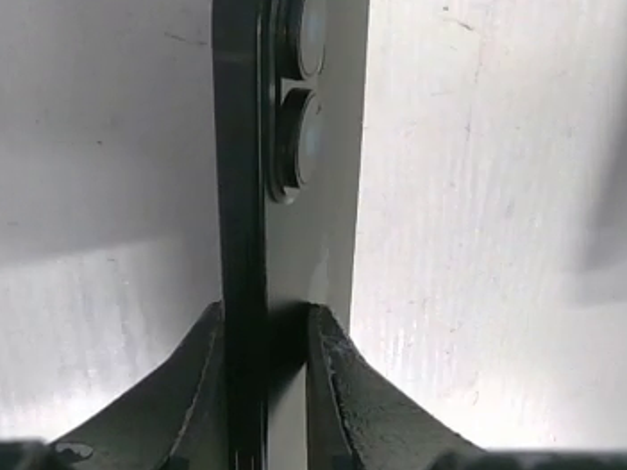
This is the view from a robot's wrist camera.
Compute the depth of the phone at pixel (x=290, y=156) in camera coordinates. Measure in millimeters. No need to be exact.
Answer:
107 mm.
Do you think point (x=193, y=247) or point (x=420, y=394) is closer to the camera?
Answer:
Point (x=193, y=247).
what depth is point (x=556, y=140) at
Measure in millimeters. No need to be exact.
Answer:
166 mm.
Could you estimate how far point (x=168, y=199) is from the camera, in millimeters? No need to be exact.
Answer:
150 mm.
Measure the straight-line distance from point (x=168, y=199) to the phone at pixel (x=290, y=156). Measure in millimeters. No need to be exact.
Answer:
52 mm.
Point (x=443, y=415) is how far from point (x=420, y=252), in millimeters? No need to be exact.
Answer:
61 mm.
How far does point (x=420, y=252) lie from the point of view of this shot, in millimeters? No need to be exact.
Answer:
174 mm.
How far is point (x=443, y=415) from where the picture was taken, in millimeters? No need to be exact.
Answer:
208 mm.
